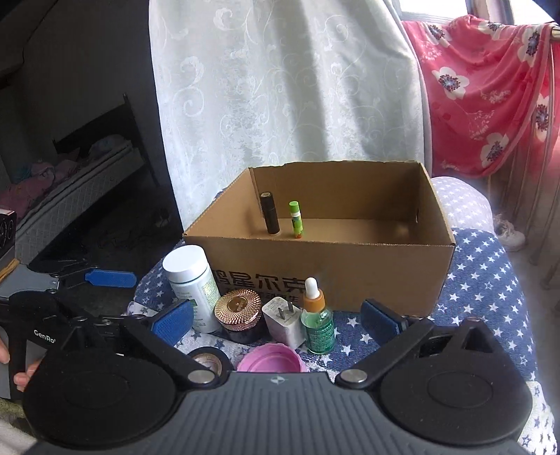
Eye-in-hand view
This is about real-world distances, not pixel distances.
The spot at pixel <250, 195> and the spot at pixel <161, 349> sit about 412 mm from each other.
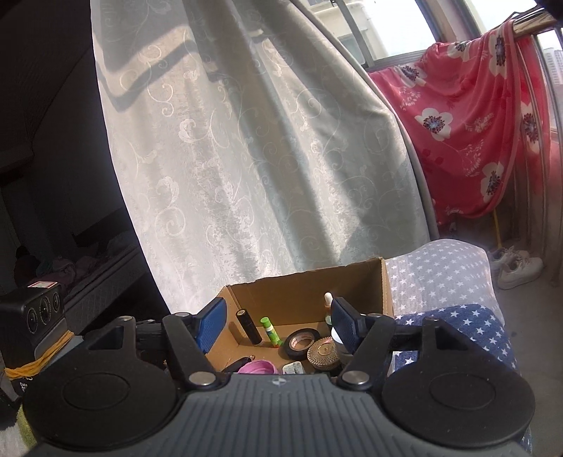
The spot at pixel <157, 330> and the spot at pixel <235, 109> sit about 959 mm from each other.
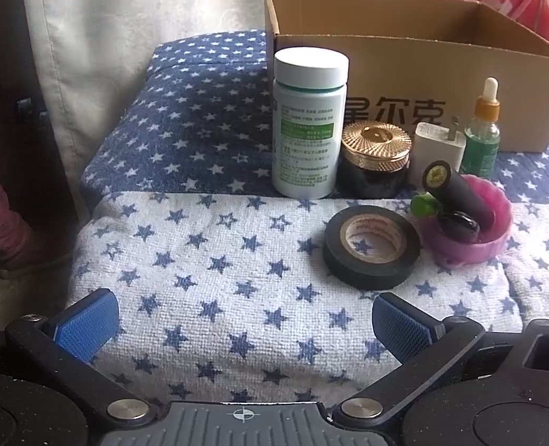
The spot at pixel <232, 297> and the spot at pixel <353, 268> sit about 74 mm from each other.
